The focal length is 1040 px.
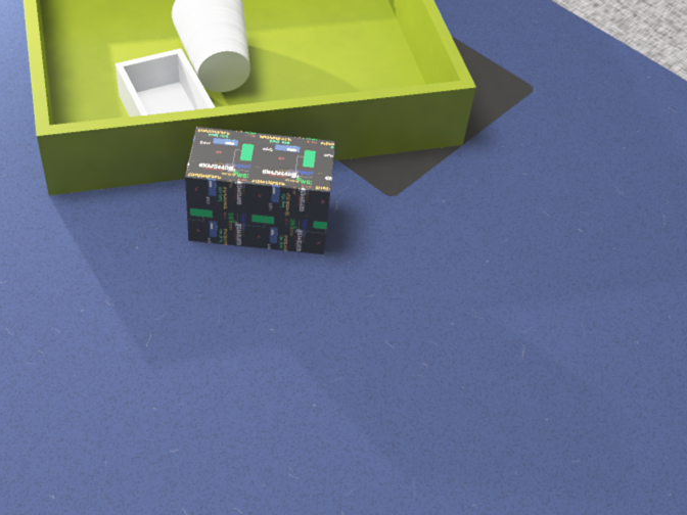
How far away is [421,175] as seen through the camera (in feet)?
3.279

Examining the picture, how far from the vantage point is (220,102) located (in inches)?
40.84

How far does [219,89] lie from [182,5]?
0.094 m

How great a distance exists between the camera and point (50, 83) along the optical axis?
3.397 feet

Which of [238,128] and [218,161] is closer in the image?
[218,161]

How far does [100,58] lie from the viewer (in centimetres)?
106.5

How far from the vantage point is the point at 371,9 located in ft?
3.785

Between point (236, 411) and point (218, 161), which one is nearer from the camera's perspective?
point (236, 411)

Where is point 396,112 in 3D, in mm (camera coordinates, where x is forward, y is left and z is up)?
(973, -49, 136)

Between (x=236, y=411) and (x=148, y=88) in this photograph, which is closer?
(x=236, y=411)

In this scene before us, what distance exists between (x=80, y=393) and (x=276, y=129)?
30.0 centimetres

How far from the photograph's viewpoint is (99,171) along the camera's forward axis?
3.072 feet

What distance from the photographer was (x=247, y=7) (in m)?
1.138

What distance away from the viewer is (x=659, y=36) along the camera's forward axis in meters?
2.292

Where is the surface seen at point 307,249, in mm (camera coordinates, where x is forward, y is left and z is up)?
(922, 32, 7)

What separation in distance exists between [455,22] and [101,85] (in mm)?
395

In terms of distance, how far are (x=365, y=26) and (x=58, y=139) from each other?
15.37 inches

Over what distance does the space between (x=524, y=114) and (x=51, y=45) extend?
49.3 centimetres

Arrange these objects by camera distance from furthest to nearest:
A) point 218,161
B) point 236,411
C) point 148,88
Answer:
point 148,88 > point 218,161 > point 236,411

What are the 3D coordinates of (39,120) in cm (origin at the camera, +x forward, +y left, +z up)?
(89.9, 26.3, 11.9)

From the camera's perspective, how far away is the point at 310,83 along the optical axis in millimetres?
1067

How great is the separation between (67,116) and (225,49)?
0.548ft

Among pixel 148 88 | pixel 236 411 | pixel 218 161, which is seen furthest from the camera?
pixel 148 88
